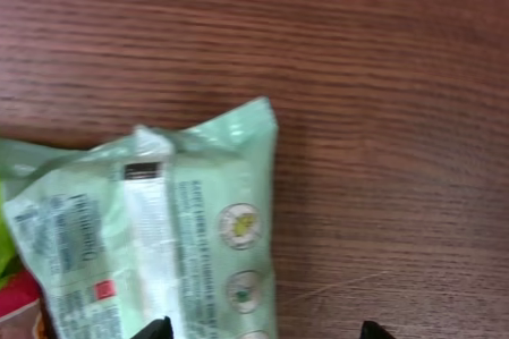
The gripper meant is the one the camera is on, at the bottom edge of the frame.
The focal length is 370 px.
Q1. How far does the teal packet at (217, 164) sit to either side of the jaws? In inches, please.
A1. left: 0.5 inches

Q2. Where is the teal packet at (217, 164) vertically relative to where my hand is pointing, in the wrist camera image?
1. down: 1.5 inches 2. up: 1.5 inches
A2. 2. up: 1.5 inches

Q3. How far should the end effector advance along its axis to be level with the teal packet at (217, 164)?
1. 0.9 inches 2. 0.2 inches 3. 0.4 inches 4. 2.0 inches
A3. 1. 0.9 inches

